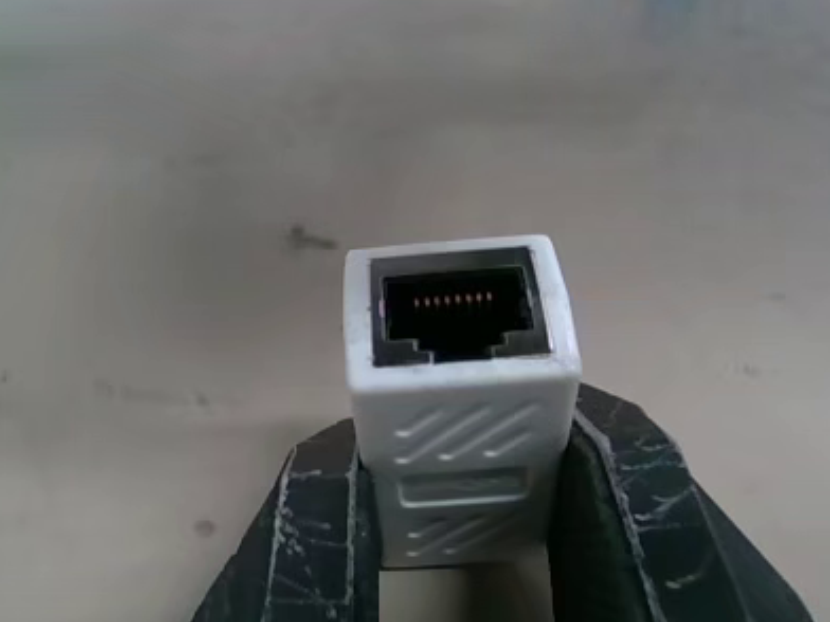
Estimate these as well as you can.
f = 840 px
The white coupler has a width of 0.020 meters.
